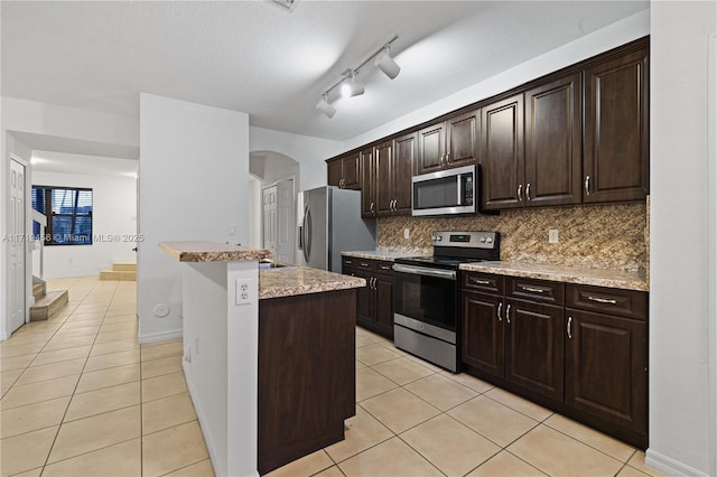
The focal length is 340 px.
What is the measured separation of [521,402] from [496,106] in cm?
227

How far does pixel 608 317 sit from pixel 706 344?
41 centimetres

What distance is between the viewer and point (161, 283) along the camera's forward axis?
147 inches

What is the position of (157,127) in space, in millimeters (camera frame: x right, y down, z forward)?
(-2165, -1200, 3645)

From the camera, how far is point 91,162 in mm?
6695

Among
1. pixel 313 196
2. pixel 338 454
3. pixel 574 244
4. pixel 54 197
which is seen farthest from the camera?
pixel 54 197

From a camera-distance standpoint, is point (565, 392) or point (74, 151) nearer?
point (565, 392)

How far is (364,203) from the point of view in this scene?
4391 millimetres

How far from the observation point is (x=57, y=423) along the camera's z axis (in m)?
2.04

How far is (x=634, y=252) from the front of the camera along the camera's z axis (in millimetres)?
2285

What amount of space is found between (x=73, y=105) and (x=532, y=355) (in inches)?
209

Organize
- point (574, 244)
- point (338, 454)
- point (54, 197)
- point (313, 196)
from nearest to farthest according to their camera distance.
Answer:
point (338, 454) → point (574, 244) → point (313, 196) → point (54, 197)

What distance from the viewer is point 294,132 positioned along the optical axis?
502 cm

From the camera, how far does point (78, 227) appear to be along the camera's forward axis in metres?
8.23

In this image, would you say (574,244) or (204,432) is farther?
(574,244)

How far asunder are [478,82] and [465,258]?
1.72 metres

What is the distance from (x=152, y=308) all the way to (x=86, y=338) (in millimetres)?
774

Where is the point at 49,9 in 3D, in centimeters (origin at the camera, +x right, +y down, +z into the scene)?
(-204, -152, 224)

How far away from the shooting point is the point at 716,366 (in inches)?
58.4

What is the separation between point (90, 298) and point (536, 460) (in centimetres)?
680

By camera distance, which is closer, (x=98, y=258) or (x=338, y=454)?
(x=338, y=454)

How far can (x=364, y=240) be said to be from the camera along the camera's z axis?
454 centimetres

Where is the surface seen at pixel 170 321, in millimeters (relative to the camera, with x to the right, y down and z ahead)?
(-2091, 930, 3771)
